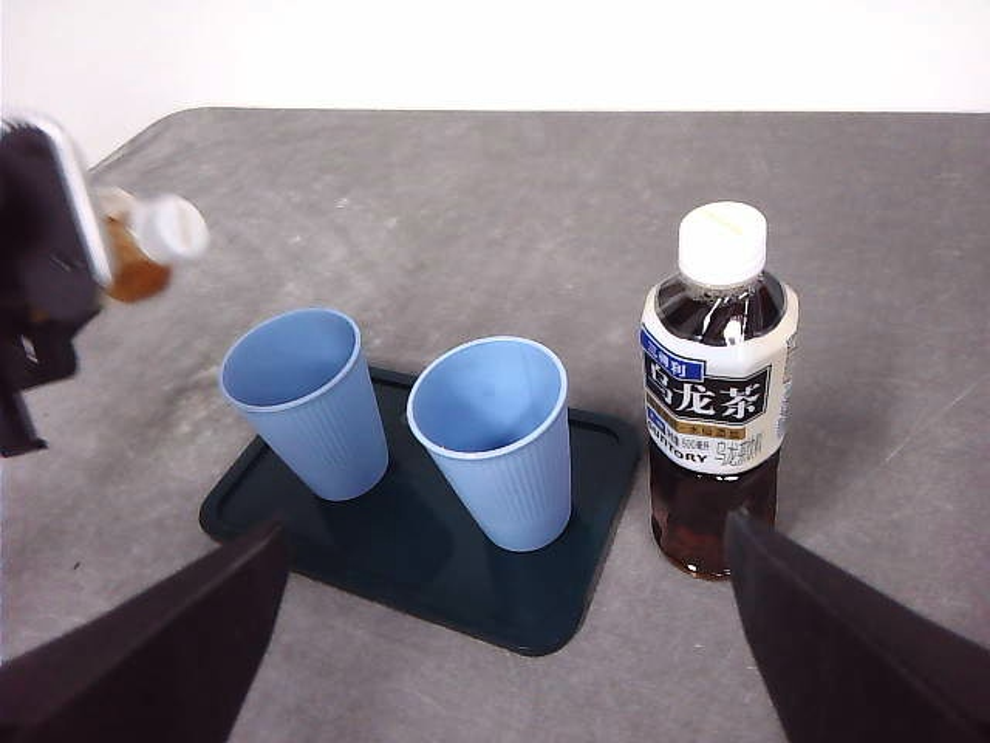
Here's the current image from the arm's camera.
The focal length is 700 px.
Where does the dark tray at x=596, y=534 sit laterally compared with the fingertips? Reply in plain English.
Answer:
The side-to-side move that centers the gripper on the dark tray at x=596, y=534 is 5.1cm right.
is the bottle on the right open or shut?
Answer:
It's shut, with a white cap on.
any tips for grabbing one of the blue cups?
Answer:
Grip it gently around the ribbed side and keep it level so it doesn't tip or get squashed.
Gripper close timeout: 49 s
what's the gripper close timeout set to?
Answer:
49 s
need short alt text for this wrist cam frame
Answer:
Two blue cups on a dark tray beside a bottle of oolong tea on a grey surface.
